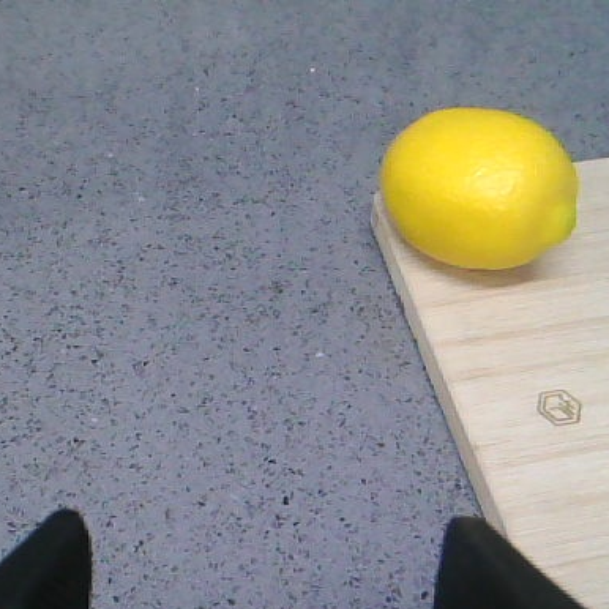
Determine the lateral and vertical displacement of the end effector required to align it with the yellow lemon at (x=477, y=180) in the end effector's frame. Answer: Shift 85 mm to the right and 26 mm up.
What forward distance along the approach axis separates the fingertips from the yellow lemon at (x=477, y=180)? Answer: 212 mm along the approach axis.
